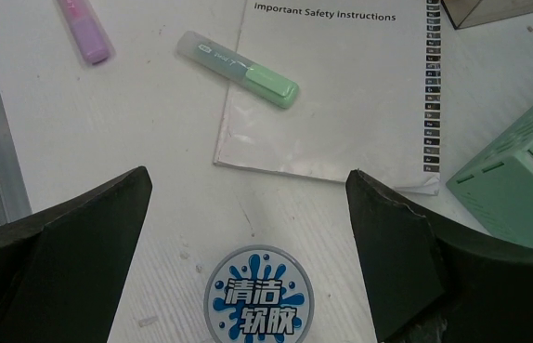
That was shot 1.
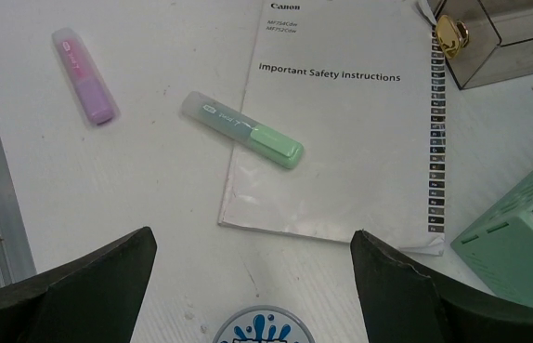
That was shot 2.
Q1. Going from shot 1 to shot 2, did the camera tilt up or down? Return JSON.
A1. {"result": "up"}

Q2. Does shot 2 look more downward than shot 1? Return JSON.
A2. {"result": "no"}

